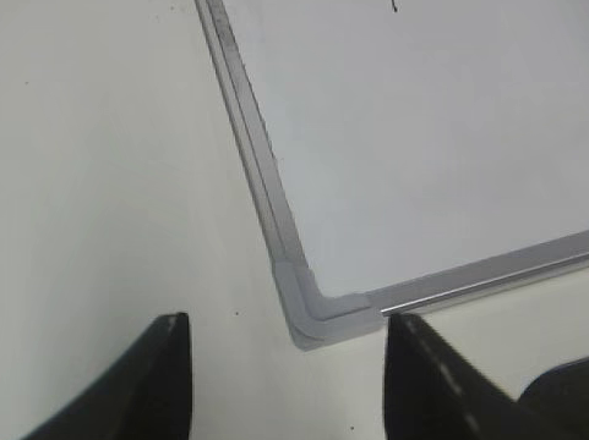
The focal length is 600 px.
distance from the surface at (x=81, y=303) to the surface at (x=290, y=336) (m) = 0.122
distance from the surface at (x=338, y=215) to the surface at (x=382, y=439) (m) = 0.122
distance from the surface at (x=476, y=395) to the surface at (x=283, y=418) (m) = 0.237
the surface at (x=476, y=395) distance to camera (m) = 0.089
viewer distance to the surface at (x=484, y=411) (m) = 0.085
